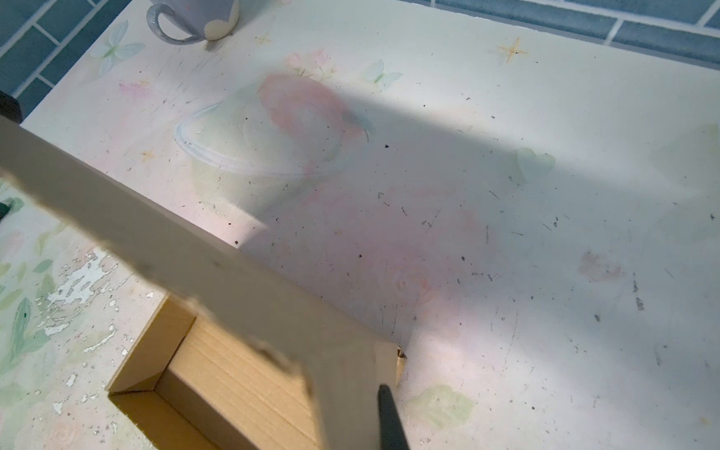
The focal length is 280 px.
Question: What is the distance between the camera and the point at <660, 267>? Round it. Tell me briefly.
Answer: I'd say 21 cm.

Question: For the lavender mug at <194, 8> and the point at <131, 305>, how much farther from the camera is the first? Round it. Tell me briefly.
Answer: Looks like 7 cm.

Question: Please compute the straight-line distance between the lavender mug at <194, 8> and the point at <449, 353>. Round it. Tell me briefly.
Answer: roughly 49 cm

Question: distance camera the point at <153, 156>
Round it. Tell me briefly.
Answer: The point at <153, 156> sits about 39 cm away.

Question: How far back from the lens is the point at <498, 180>? Round it. Tell me briefly.
Answer: 27 cm or so.

Question: Let me check the distance from the point at <660, 267> to the point at <498, 180>. Round it. Tell me briefly.
Answer: Around 14 cm.

Question: Depth to the point at <454, 63>, please. Round it. Tell me briefly.
Answer: Around 33 cm.

